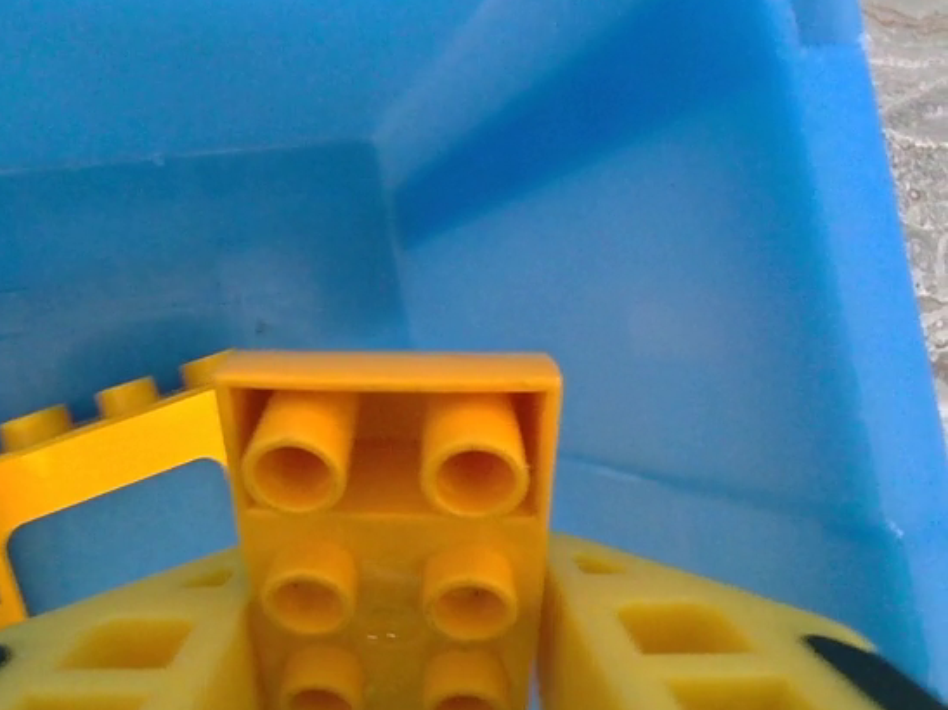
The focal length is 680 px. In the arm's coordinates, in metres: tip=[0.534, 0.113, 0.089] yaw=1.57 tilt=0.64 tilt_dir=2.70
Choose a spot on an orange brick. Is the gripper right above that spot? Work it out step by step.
Orange brick: at (390, 504)
Spot straight below the gripper: (403, 570)
Error right in the image ≈ -0.009 m
Error up in the image ≈ 0.013 m
Image right, in the arm's axes = (cos(yaw), sin(yaw)) = (cos(1.57), sin(1.57)) = (0.001, 1.000)
Image up, in the arm's axes = (-sin(yaw), cos(yaw)) = (-1.000, 0.001)
Move = error right * image right + error up * image up = -0.009 * (0.001, 1.000) + 0.013 * (-1.000, 0.001) = (-0.013, -0.009) m
Target = tip + move = (0.534, 0.113) + (-0.013, -0.009) = (0.521, 0.104) m
Length of the move = sqrt((-0.013)^2 + (-0.009)^2) = 0.016 m
Lined up (within 0.02 m)? 0.016 < 0.02, so yes
